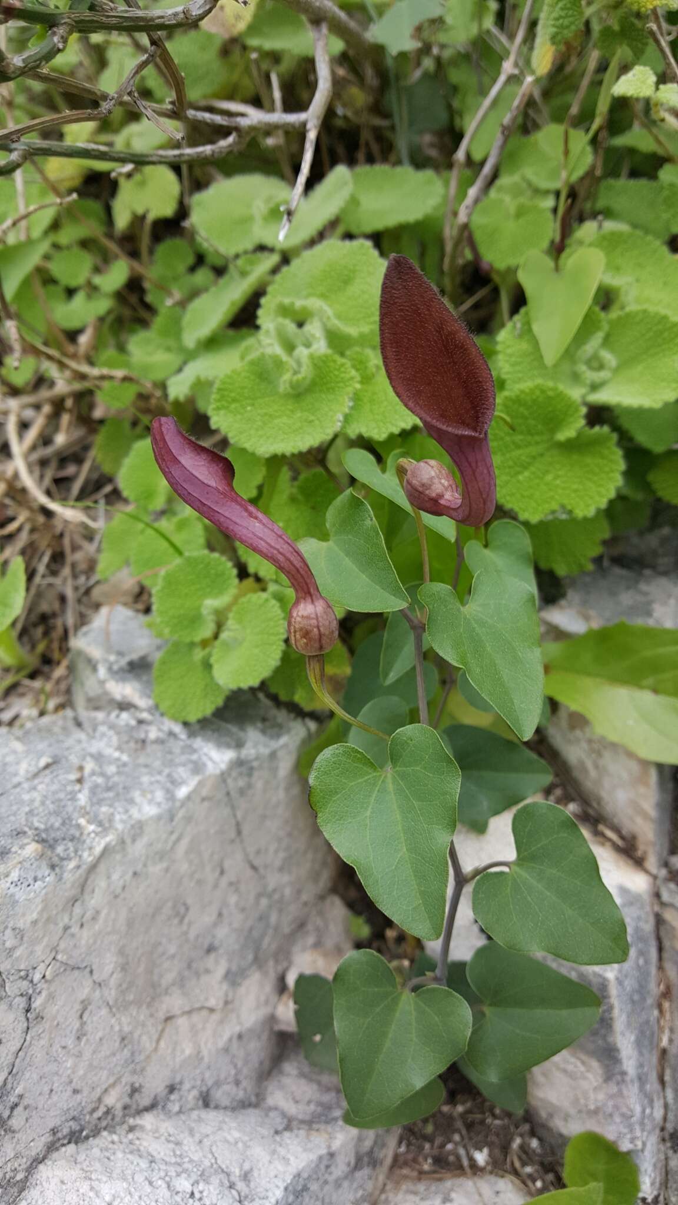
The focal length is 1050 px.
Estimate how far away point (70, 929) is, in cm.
21.2
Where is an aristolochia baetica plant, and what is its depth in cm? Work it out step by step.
Position in the image: (429, 744)
Edge pixels: (388, 268), (496, 1099)
Size in the image = sqrt((496 - 388)**2 + (1099 - 268)**2) = 838 px
Physical size ~ 15.5 cm
Distance = focal length * physical size / size in the image = 1050 * 15.5 / 838 = 19.4 cm
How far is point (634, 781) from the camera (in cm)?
26.1
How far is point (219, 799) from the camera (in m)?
0.243
